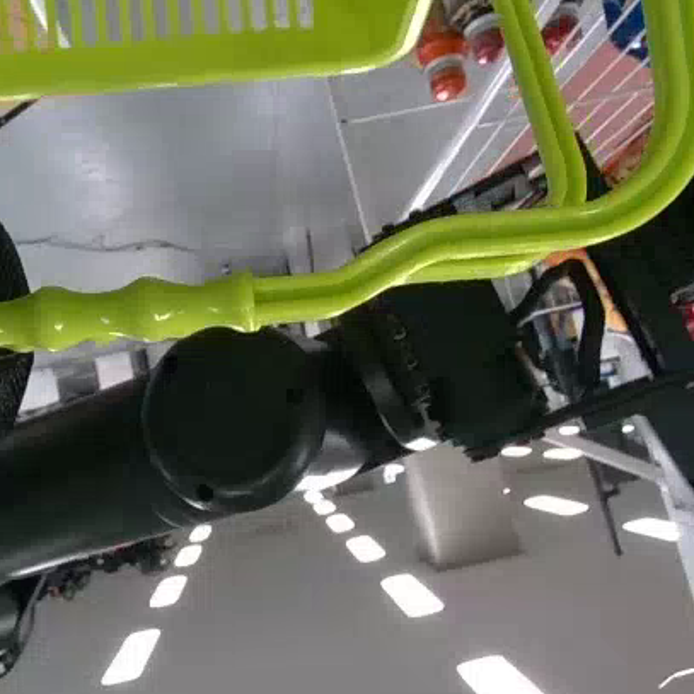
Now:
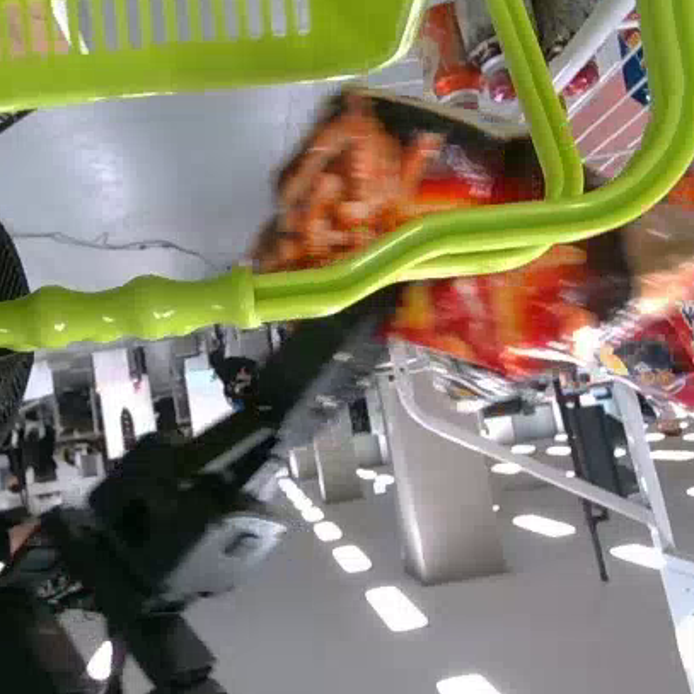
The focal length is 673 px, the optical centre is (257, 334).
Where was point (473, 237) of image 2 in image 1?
moved
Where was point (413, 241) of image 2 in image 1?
moved
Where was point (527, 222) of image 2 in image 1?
moved
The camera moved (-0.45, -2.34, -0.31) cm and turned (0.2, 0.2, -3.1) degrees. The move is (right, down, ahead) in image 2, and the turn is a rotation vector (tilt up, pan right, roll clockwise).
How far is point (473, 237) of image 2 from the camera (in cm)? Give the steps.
In image 1: it moved, so can't triangulate
Depth by eye ≈ 15.6 cm
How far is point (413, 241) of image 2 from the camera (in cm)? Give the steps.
In image 1: it moved, so can't triangulate
Depth by eye ≈ 15.7 cm
